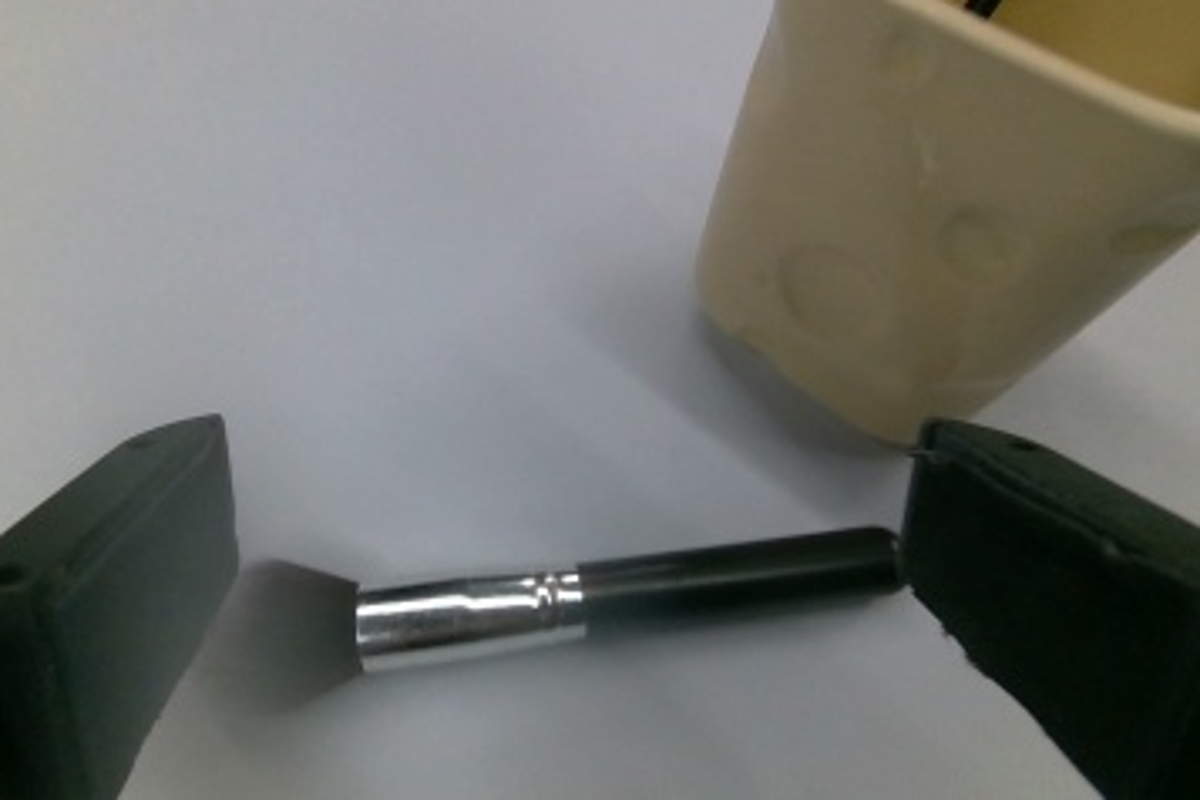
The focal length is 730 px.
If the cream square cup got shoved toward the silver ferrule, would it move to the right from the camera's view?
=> no
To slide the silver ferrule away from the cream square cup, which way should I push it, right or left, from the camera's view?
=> left
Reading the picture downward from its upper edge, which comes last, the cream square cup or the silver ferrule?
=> the silver ferrule
